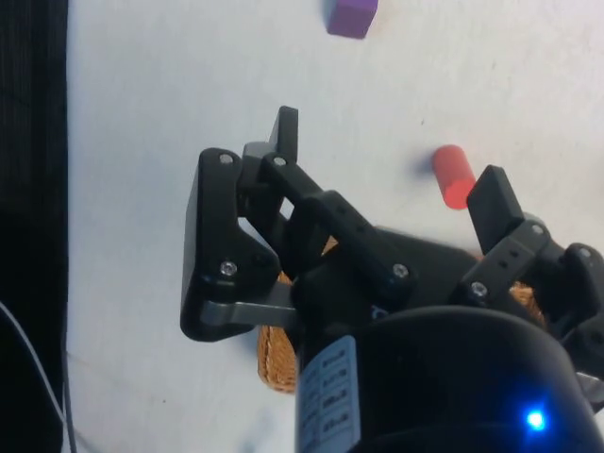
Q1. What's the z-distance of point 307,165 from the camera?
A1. 51.9 centimeters

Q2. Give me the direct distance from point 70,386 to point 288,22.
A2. 50.4 centimeters

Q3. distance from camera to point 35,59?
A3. 126.4 centimeters

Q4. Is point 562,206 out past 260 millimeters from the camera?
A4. yes

